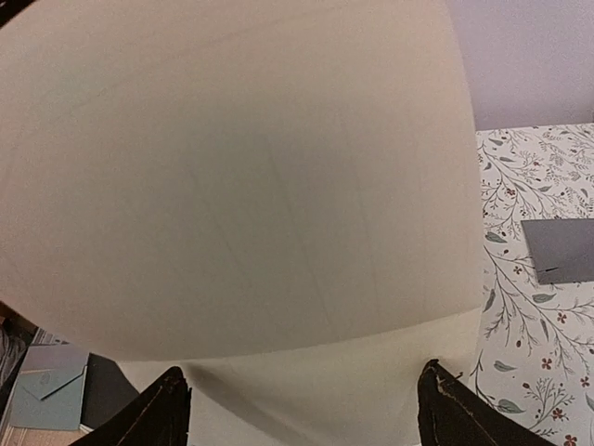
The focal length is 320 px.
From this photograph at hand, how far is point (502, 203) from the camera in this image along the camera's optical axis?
0.414 meters

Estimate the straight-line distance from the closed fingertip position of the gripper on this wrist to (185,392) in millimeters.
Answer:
39

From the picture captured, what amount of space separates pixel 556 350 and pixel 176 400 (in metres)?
0.371

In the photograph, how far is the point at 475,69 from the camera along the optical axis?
522mm

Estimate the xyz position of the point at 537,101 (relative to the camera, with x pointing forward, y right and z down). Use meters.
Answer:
(0.536, 0.540, -0.268)

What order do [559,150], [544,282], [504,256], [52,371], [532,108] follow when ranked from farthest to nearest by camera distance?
[532,108]
[559,150]
[52,371]
[504,256]
[544,282]

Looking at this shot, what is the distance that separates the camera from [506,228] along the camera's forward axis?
382mm

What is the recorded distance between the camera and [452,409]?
6.5 centimetres

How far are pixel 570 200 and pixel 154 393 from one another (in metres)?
0.565

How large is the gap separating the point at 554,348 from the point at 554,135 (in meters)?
0.466

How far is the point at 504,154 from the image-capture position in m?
0.489

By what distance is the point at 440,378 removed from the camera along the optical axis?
0.254 feet

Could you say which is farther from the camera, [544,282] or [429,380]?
[544,282]

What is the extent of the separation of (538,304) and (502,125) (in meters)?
0.469

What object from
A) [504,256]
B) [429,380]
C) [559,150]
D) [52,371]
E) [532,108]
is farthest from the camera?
[532,108]

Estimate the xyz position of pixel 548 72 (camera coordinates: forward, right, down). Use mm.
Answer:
(484, 542, -322)

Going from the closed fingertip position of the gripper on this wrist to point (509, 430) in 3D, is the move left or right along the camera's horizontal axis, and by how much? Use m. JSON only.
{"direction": "right", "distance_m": 0.047}

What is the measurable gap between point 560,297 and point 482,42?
1.593 ft

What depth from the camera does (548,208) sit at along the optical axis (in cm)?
37.8

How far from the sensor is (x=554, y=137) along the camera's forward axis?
0.483 m

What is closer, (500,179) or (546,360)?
(546,360)

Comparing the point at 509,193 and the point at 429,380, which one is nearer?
the point at 429,380

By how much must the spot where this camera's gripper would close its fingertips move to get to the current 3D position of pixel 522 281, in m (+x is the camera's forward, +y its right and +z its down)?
(0.227, 0.278, 0.022)

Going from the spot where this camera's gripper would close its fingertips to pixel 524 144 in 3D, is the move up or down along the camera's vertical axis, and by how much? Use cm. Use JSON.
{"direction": "up", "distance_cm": 20.0}

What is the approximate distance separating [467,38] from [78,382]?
90.9 cm

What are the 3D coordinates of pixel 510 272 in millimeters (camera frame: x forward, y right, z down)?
(335, 269, 65)

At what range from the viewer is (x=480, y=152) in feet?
1.670
